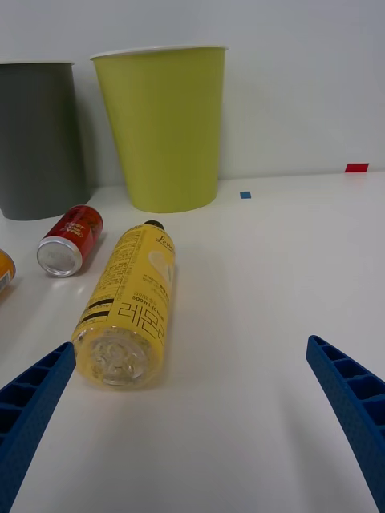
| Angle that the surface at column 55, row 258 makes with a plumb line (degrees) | 1 deg |
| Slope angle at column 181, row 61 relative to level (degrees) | 82 deg |
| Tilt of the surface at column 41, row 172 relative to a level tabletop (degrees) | 84 deg |
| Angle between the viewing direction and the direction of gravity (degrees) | 60 deg |
